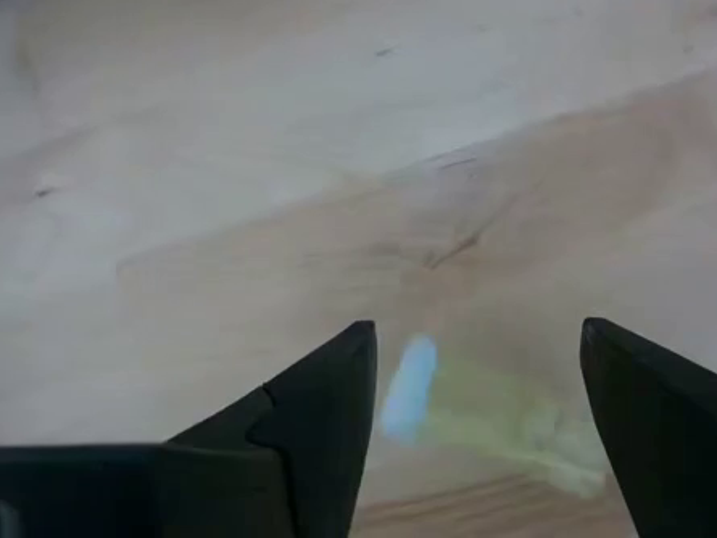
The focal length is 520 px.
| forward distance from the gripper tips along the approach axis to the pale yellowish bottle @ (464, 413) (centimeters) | 4 |
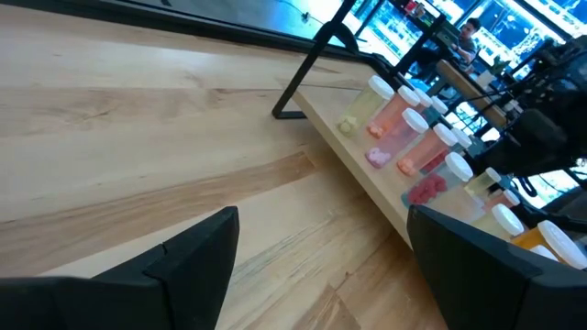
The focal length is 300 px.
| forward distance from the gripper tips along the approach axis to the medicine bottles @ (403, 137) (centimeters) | 18 |
